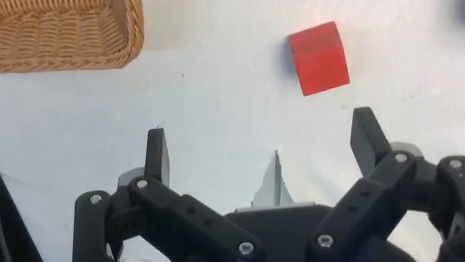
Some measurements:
How wide do my fingers need to spread to hold the cube located at column 320, row 58? Give it in centimetres. Answer in a sentence.
From the image, the width of the cube located at column 320, row 58 is estimated at 5 cm.
Looking at this photo, what's the depth of the cube located at column 320, row 58? Give it in centimetres. Answer in a sentence.
The cube located at column 320, row 58 is at a depth of 54 cm.
